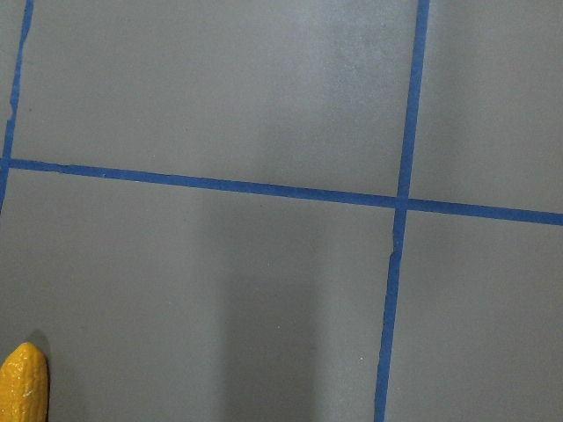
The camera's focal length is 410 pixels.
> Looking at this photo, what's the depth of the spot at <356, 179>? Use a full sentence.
Seen from the camera, the spot at <356, 179> lies at a depth of 0.370 m.
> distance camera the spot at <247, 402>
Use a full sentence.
The camera is separated from the spot at <247, 402> by 0.374 m.
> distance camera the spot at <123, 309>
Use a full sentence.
The spot at <123, 309> has a depth from the camera of 0.395 m.
